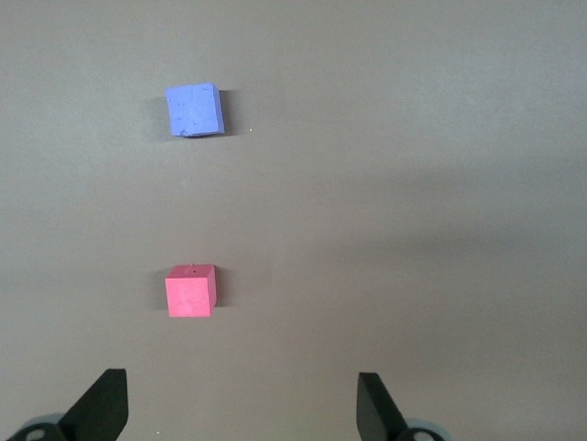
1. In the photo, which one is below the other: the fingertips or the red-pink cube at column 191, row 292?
the fingertips
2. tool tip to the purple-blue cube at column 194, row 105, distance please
approx. 41.0 centimeters
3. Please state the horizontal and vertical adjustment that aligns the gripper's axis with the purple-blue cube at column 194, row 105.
8.2 centimeters left, then 20.9 centimeters up
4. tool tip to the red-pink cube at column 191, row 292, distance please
approx. 39.7 centimeters
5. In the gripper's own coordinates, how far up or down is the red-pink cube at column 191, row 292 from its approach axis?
3.6 centimeters down
